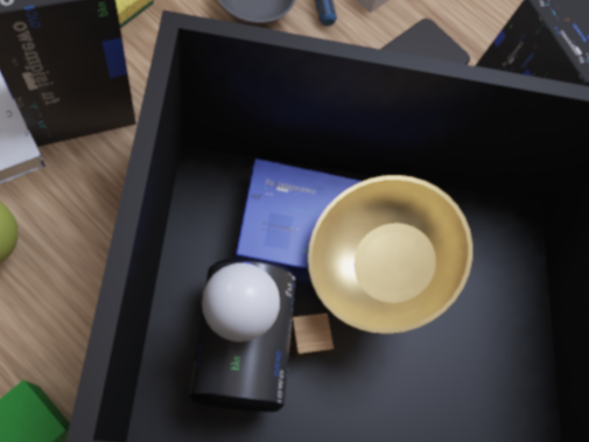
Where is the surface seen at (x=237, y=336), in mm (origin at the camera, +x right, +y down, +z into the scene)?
(-39, 78, 380)

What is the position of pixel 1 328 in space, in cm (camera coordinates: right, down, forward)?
(-24.4, 8.9, 46.0)

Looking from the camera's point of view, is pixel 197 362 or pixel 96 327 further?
pixel 197 362

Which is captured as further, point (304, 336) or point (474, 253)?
point (474, 253)

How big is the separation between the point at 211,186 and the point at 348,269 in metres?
0.156

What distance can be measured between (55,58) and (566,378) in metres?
0.509

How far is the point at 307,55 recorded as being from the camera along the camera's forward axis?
0.413 meters

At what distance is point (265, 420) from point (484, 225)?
0.290 meters

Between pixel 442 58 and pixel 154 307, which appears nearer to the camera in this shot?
pixel 154 307

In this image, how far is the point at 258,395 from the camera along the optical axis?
404mm

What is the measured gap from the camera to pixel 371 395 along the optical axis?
1.605 ft

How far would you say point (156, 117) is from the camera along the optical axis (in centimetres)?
36.7

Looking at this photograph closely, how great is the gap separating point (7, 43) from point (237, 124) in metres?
0.191

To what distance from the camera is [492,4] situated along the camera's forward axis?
69.6 centimetres

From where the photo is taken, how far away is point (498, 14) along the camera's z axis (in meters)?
0.691

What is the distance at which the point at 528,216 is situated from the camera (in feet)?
1.923

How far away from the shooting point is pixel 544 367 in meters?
0.527

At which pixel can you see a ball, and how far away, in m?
(240, 302), 0.371 m

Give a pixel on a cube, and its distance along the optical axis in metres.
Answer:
[310, 336], 0.469 metres
